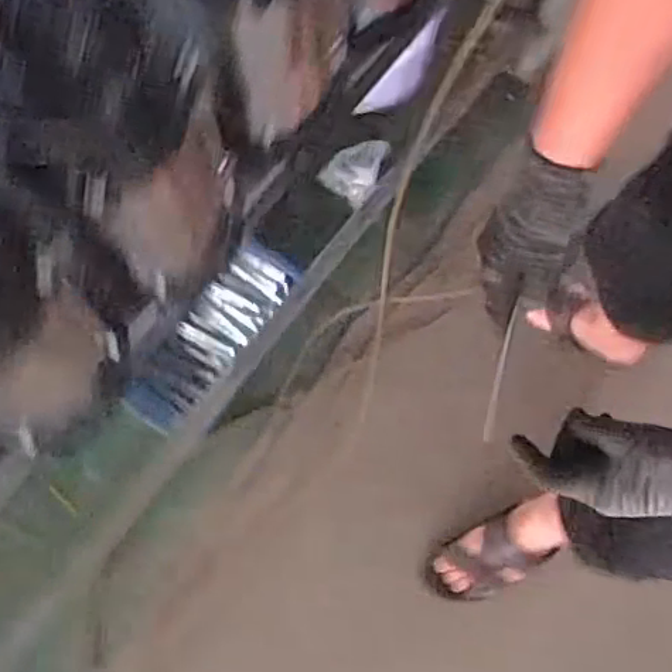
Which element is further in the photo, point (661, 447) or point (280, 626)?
point (280, 626)

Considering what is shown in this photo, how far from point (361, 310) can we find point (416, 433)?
24.1 cm

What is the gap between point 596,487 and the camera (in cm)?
64.1

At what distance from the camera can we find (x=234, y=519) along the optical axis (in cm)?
125.0

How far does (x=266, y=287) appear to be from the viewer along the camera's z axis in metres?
1.394

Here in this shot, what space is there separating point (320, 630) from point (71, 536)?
433 millimetres

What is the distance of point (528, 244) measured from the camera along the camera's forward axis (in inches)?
25.02

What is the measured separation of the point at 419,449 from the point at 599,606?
1.225 ft

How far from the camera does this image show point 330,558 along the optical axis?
1245 mm

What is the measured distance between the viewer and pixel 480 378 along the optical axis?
4.653 ft

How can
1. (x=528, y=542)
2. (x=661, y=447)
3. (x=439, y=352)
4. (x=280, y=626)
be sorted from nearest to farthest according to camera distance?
(x=661, y=447), (x=280, y=626), (x=528, y=542), (x=439, y=352)

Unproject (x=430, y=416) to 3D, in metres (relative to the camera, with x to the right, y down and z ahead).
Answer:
(0.168, 0.143, 1.399)

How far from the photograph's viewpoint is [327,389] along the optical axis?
139.0cm

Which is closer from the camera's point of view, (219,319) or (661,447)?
(661,447)

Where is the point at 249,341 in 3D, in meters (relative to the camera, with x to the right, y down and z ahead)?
(-0.150, 0.010, 1.365)

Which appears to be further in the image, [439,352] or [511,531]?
[439,352]

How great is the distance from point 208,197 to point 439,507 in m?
0.866

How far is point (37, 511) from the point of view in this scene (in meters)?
1.245

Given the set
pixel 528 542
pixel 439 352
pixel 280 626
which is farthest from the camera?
pixel 439 352

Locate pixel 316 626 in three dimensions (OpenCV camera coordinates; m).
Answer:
(-0.029, 0.423, 1.152)

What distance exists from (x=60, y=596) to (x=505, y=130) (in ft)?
3.528

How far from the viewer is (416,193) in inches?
55.47

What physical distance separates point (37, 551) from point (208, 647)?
35.1 centimetres
